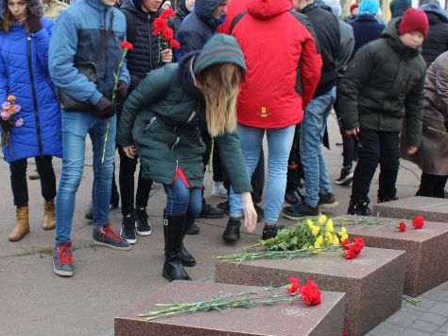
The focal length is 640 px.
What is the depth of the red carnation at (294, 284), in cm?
302.5
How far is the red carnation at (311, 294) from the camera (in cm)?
288.2
